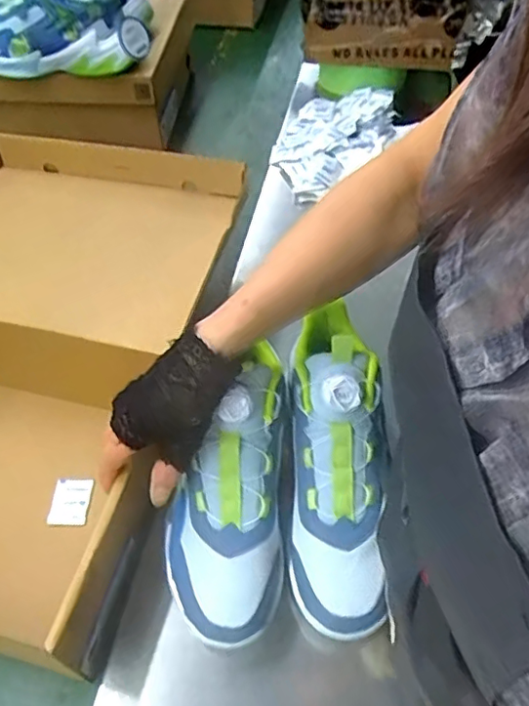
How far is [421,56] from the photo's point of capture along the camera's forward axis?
0.865 metres

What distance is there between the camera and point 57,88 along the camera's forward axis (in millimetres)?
853

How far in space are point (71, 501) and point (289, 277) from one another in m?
0.315

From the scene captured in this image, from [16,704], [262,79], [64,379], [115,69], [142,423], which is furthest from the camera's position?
[262,79]

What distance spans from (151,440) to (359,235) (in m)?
0.203

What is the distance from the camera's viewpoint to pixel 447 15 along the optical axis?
2.657ft

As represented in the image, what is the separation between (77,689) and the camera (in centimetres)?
45.1

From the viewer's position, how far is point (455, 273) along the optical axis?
25.7 centimetres

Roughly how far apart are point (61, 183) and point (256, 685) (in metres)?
0.588

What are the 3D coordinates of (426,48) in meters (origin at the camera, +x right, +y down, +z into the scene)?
(0.228, -0.432, 0.852)

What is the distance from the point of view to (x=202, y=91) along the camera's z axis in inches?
39.90

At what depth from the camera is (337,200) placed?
41.1 cm

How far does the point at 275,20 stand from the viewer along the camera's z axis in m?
1.219

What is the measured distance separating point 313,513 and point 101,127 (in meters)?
0.726

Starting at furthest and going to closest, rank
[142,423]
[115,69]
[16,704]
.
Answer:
[115,69]
[16,704]
[142,423]

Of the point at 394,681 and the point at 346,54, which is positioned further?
the point at 346,54

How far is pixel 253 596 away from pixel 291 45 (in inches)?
40.53

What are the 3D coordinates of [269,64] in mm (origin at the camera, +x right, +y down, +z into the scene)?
(8, -526, 1084)

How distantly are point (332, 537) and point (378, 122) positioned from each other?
618 mm

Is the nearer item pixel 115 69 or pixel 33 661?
pixel 33 661

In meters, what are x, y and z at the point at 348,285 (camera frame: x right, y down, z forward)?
(0.062, -0.050, 0.438)

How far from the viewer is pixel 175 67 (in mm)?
931

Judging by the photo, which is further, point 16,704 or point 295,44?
point 295,44
